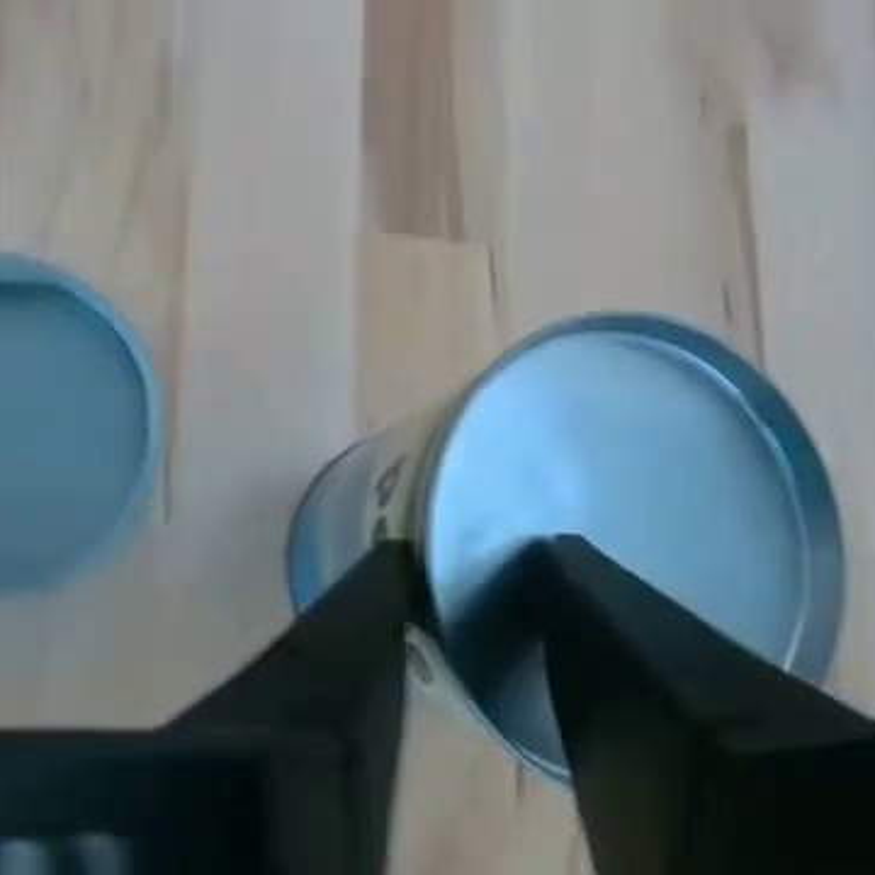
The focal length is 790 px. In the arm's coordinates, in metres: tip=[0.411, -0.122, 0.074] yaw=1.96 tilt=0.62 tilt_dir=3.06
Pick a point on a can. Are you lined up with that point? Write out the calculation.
Can: pixel (621, 438)
Going straight down, the gripper lands at: (477, 579)
Gap right in the picture ≈ 0.016 m
Gap up in the picture ≈ 0.020 m
Picture right, in the arm's axes = (cos(yaw), sin(yaw)) = (cos(1.96), sin(1.96)) = (-0.379, 0.925)
Picture up, in the arm's axes = (-sin(yaw), cos(yaw)) = (-0.925, -0.379)
Move = gap right × picture right + gap up × picture up = 0.016 × (-0.379, 0.925) + 0.020 × (-0.925, -0.379) = (-0.025, 0.007) m
New position = tip + move = (0.411, -0.122) + (-0.025, 0.007) = (0.386, -0.115) m
Length of the move = √((-0.025)² + 0.007²) = 0.026 m
Lined up (within 0.02 m)? 0.026 ≥ 0.02, so no
